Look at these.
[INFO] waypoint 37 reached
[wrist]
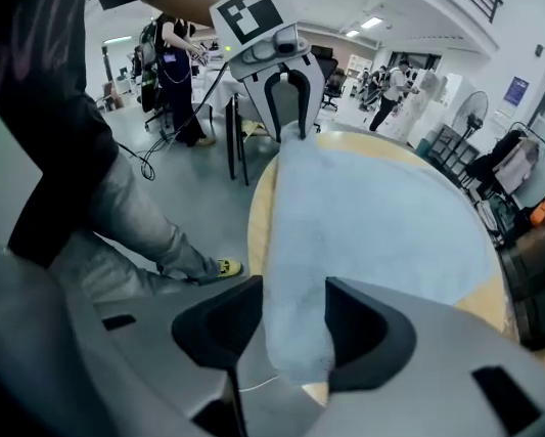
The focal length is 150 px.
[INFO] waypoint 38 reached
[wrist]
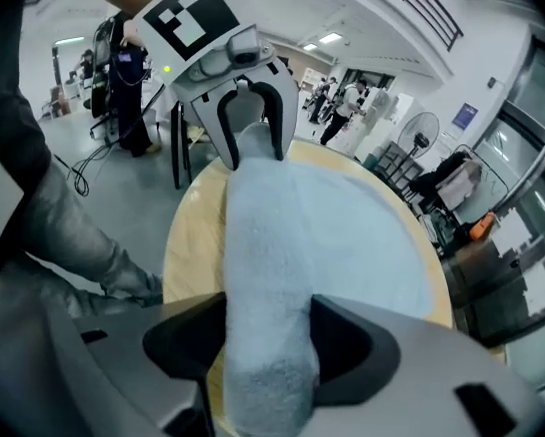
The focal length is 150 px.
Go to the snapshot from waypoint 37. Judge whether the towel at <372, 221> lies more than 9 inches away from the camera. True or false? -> false
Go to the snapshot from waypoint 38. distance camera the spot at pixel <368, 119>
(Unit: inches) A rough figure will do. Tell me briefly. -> I'd say 105 inches.
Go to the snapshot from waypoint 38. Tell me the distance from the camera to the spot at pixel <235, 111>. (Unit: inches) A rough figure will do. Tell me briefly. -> Looks like 27 inches.
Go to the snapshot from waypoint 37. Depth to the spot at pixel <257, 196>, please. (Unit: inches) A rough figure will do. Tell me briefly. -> I'd estimate 8 inches.
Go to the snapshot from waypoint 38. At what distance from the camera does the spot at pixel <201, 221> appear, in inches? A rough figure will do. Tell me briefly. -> It's about 6 inches away.
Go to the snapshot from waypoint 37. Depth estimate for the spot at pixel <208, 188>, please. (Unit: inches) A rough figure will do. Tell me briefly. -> Its depth is about 48 inches.
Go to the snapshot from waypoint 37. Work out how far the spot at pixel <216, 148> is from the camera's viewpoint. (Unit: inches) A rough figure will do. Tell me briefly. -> Close to 60 inches.
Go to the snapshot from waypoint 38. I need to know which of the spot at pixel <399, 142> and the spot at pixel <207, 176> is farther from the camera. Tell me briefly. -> Looks like the spot at pixel <399, 142>.
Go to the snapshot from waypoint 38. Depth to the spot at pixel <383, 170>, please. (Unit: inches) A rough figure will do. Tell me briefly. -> It's 104 inches away.
